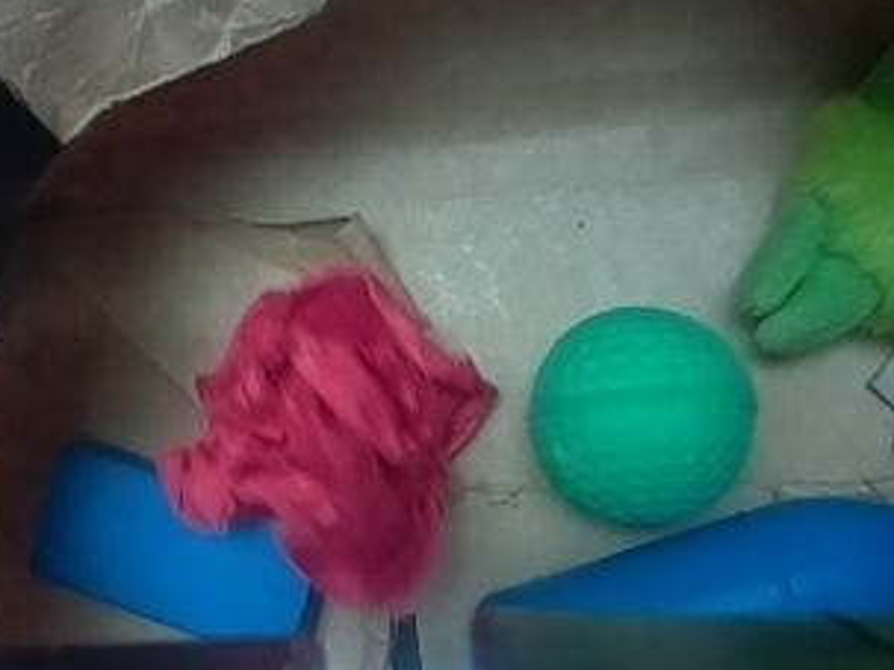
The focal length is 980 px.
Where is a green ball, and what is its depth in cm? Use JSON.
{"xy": [644, 408], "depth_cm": 16.4}
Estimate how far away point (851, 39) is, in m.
0.171
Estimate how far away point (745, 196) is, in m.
0.188
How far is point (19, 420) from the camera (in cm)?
21.6
